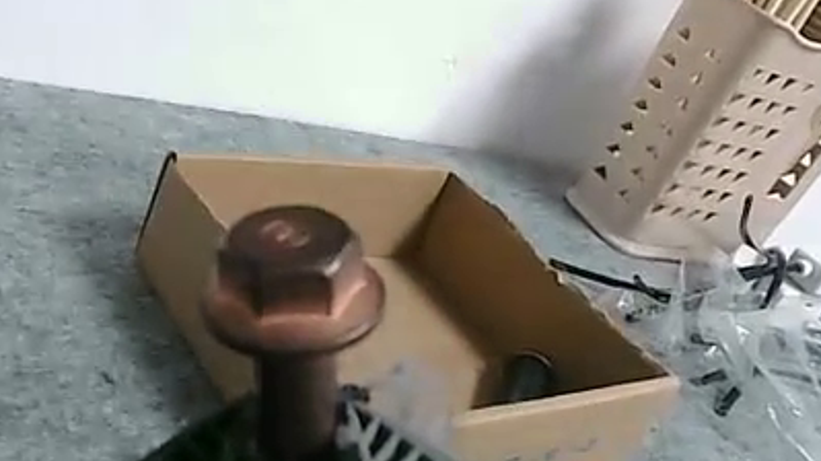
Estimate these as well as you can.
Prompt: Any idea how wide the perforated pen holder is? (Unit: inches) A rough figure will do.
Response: 5 in

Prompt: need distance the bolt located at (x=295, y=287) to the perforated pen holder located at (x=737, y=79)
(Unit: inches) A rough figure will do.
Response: 19 in

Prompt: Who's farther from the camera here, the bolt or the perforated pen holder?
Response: the perforated pen holder

